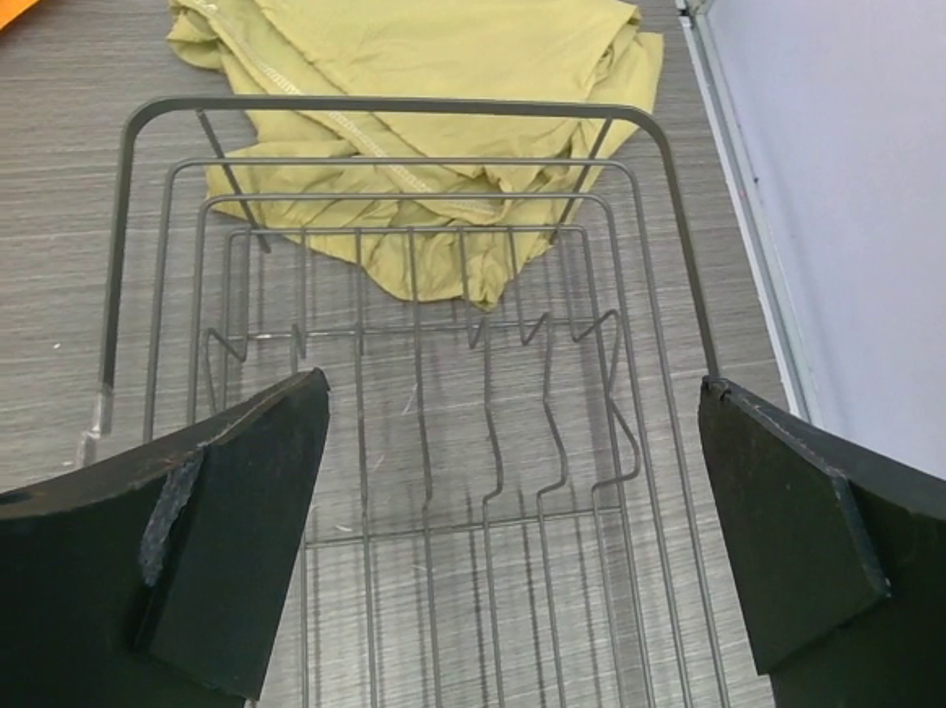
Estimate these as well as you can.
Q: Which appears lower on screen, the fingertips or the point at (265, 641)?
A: The point at (265, 641)
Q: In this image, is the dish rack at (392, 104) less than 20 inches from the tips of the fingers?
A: Yes
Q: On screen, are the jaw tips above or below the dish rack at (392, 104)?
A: Below
